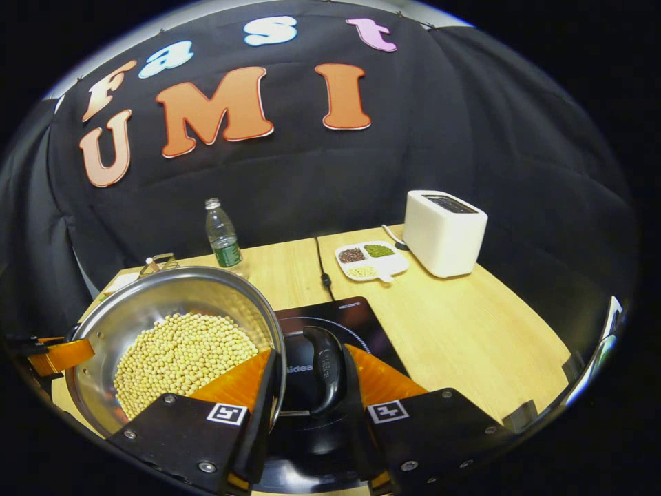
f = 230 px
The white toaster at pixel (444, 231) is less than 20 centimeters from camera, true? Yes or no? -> no
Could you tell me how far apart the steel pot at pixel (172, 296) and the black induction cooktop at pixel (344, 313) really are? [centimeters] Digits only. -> 25.3
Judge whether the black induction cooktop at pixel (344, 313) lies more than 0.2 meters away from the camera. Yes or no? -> yes
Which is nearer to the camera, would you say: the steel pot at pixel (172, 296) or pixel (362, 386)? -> pixel (362, 386)
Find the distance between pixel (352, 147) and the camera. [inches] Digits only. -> 25.2
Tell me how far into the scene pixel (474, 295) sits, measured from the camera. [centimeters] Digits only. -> 37.6
